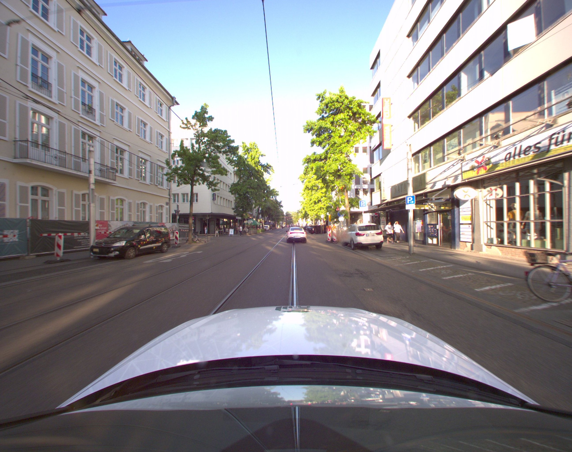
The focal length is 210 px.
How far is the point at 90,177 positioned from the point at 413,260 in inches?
764

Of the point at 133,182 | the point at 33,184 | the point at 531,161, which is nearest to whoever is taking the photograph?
the point at 531,161

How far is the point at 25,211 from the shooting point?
11163mm

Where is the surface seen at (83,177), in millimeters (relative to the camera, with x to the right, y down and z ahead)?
(-13548, -3018, 14018)

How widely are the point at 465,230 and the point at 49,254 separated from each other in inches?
916

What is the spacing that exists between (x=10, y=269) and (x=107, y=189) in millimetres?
9353

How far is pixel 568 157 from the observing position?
285 inches

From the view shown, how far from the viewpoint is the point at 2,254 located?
9.72 metres

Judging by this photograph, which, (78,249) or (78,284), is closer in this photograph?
(78,284)

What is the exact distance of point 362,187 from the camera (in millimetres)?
35353

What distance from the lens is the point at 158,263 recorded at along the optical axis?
30.7 feet

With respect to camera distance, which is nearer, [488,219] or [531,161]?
[531,161]

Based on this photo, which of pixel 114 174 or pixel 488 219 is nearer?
pixel 488 219

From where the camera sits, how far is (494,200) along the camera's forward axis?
12.1 meters

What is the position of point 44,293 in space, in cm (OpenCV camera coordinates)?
(-600, 165, 523)

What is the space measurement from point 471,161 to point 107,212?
77.3ft

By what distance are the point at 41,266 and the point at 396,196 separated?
72.7 feet

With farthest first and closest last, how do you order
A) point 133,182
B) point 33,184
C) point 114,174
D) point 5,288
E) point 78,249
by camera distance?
point 133,182, point 114,174, point 78,249, point 33,184, point 5,288

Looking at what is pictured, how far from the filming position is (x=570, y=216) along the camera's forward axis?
7.22 meters

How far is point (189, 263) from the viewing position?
921 centimetres

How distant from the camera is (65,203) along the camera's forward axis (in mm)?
13152

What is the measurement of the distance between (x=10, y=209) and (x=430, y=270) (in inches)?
748

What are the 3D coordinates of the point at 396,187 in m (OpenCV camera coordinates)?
(9.10, -3.09, 18.29)
